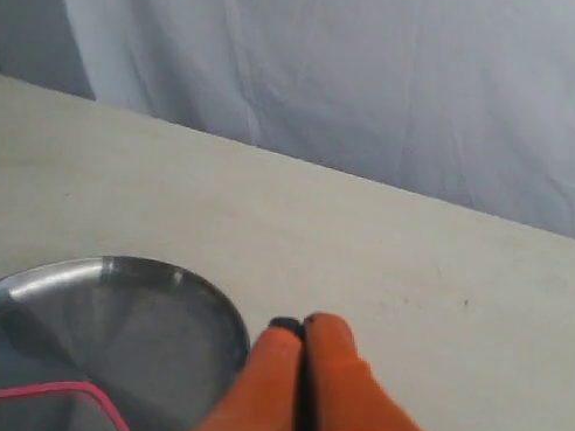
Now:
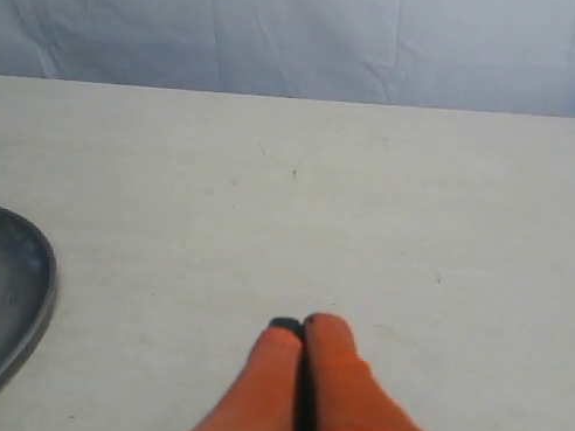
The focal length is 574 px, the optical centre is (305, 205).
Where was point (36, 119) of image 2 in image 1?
[242, 191]
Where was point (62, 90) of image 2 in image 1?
[265, 163]
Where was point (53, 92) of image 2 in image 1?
[257, 164]
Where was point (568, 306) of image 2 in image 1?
out of view
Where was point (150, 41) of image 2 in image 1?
[345, 122]
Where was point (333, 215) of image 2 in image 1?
[499, 364]
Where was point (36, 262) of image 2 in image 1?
[236, 350]
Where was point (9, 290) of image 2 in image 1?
[208, 373]
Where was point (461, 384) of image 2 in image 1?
out of view
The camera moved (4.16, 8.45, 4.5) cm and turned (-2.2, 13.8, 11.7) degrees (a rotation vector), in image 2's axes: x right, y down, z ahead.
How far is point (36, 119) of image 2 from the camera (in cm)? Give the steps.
Match in image 1: (242, 191)
Lens distortion: small
Corrected for the turn = (242, 191) rotated by (2.2, -13.8, -11.7) degrees = (92, 196)
Parallax in y = 196 − 119 = 77 px
Pixels from centre = 196 − 205 = -9 px
Depth = (focal length × move down − pixels from centre × move ahead) ÷ parallax = (574 × 8.45 − (-9) × 4.5) ÷ 77 = (4850.3 − (-40.5)) ÷ 77 = 4890.8 ÷ 77 = 63.5 cm
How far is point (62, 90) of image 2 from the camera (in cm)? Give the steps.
Match in image 1: (265, 163)
Lens distortion: small
Corrected for the turn = (265, 163) rotated by (2.2, -13.8, -11.7) degrees = (111, 162)
Parallax in y = 162 − 90 = 72 px
Pixels from centre = 162 − 205 = -43 px
Depth = (focal length × move down − pixels from centre × move ahead) ÷ parallax = (574 × 8.45 − (-43) × 4.5) ÷ 72 = (4850.3 − (-193.5)) ÷ 72 = 5043.8 ÷ 72 = 70.1 cm
